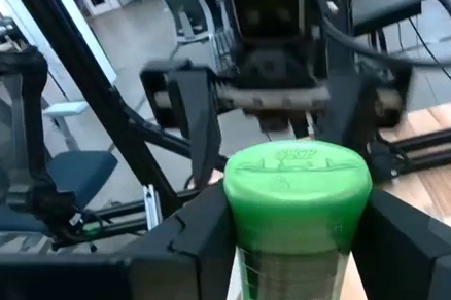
Right now, the green mini bottle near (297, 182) is 1.1 inches from the gripper tips.
